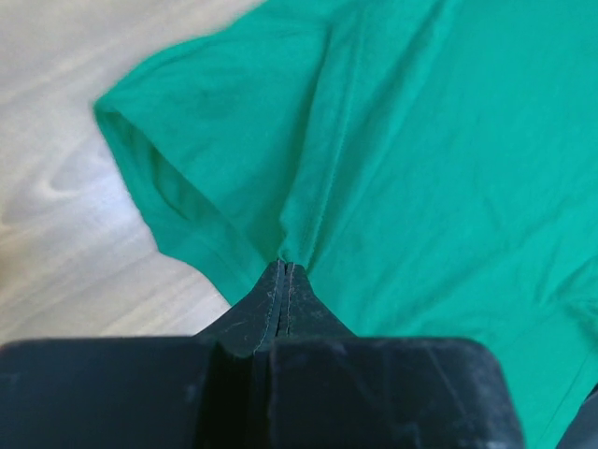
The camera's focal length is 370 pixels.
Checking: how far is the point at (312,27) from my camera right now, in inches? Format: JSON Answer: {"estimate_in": 9.0}
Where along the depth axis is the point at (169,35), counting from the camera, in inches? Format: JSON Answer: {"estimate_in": 8.3}
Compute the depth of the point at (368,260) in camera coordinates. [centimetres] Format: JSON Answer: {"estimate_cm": 26.9}
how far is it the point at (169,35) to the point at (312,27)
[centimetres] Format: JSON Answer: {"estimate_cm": 8.6}
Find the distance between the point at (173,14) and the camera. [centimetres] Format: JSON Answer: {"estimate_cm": 21.0}
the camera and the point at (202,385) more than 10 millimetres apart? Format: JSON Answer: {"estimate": true}
